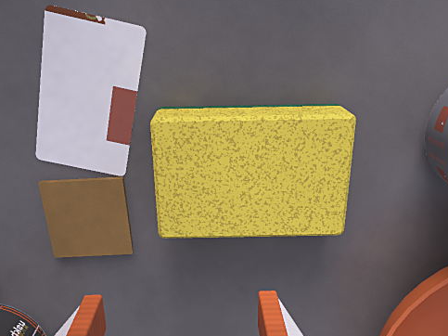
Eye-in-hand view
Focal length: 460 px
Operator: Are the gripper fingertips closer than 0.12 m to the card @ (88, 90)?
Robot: No.
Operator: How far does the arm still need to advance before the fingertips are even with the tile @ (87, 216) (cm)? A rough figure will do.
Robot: 15 cm.
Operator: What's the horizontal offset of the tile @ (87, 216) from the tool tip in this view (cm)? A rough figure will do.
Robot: 7 cm to the left.
